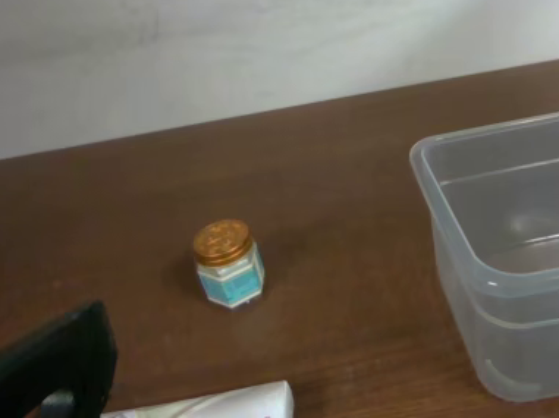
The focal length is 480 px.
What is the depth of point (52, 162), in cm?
57.6
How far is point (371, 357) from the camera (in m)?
0.285
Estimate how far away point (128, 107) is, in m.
0.596
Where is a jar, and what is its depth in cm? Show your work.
Pixel: (231, 270)
Opposite edges: (215, 223), (242, 304)
Span in the image = sqrt((242 - 215)**2 + (304 - 223)**2) = 85 px
True span ~ 5.9 cm
Distance from the camera = focal length * true span / span in the image = 480 * 5.9 / 85 = 33.3 cm
